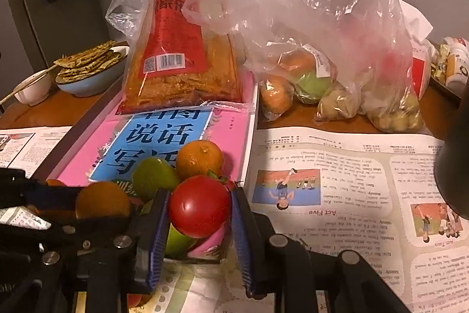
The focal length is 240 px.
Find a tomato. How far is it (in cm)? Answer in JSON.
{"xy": [200, 205], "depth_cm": 10.5}
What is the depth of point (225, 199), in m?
0.111
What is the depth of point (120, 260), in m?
0.070
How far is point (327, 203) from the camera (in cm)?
18.1
